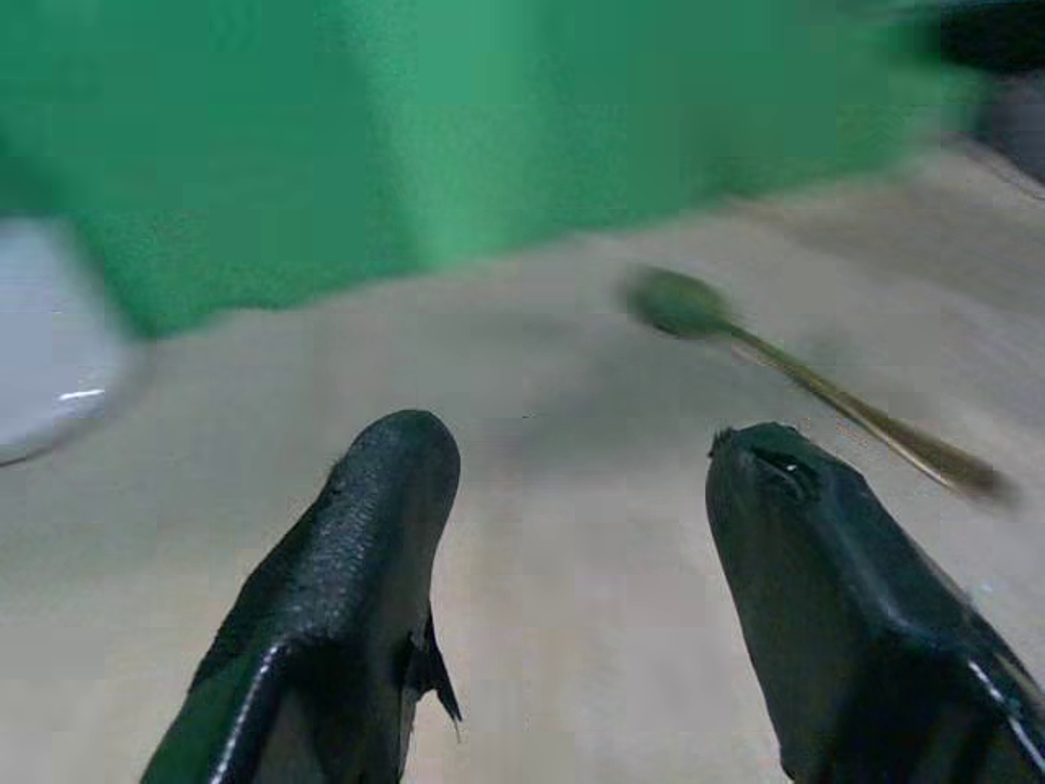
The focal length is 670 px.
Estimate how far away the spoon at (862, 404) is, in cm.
29.7
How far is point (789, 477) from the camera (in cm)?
8.0
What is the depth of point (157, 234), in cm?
38.2
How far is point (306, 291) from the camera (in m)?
0.42
